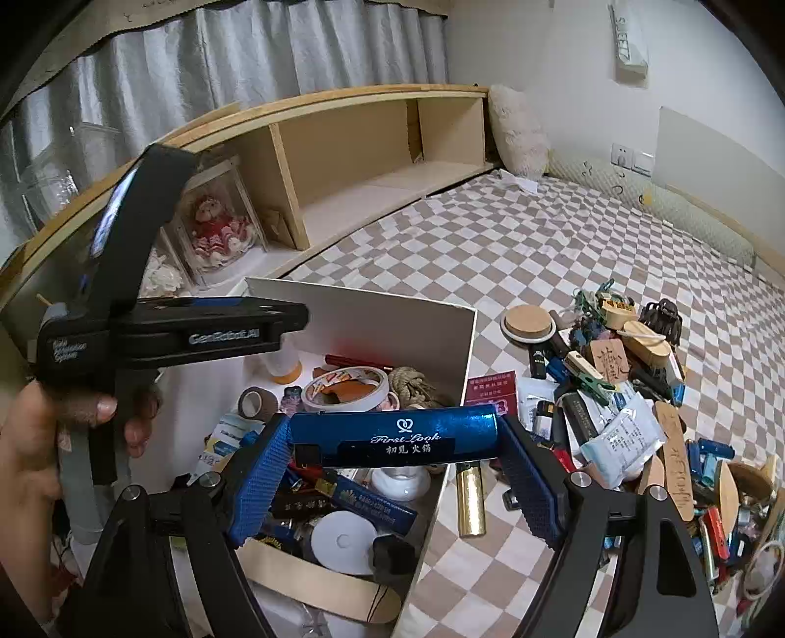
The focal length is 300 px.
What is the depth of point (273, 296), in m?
0.33
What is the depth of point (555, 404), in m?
0.31
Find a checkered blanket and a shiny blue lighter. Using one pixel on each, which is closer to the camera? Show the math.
Checkered blanket: at (489, 247), depth ≈ 55.4 cm
Shiny blue lighter: at (448, 435), depth ≈ 10.3 cm
Comparison: 10.3 < 55.4
Answer: shiny blue lighter
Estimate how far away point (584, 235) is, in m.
0.58
